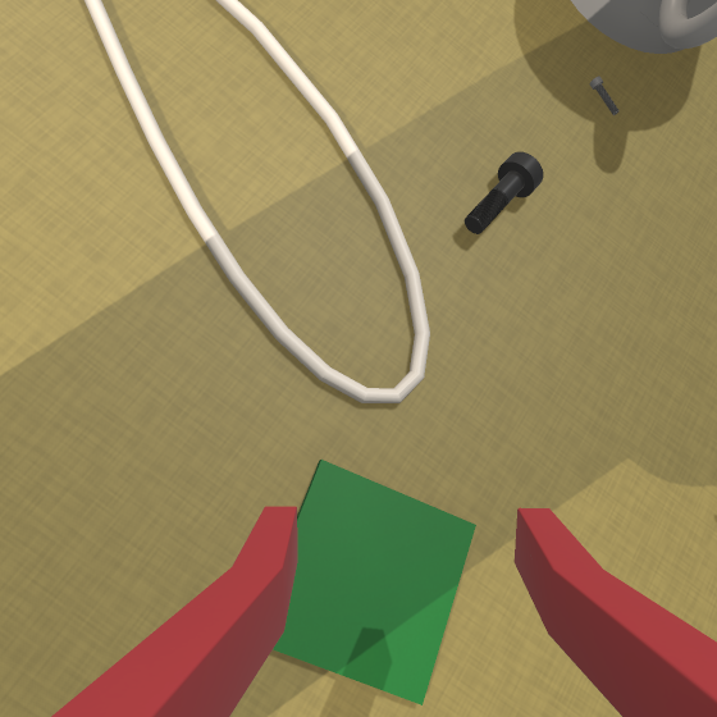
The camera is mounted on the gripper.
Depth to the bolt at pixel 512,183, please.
8.4 inches
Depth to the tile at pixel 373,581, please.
6.9 inches
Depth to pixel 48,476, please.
6.5 inches
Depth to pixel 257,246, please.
7.7 inches
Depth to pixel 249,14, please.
8.3 inches
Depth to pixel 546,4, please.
10.1 inches
